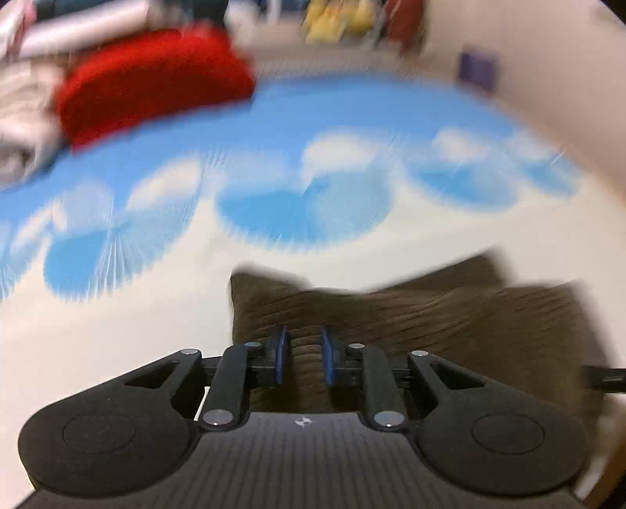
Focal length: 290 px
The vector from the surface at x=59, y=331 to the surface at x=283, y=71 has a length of 1247 mm.
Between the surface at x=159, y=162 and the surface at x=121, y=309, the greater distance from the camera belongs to the surface at x=159, y=162.
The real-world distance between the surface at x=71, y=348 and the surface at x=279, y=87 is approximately 946 mm.
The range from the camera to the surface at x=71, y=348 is 216 mm.
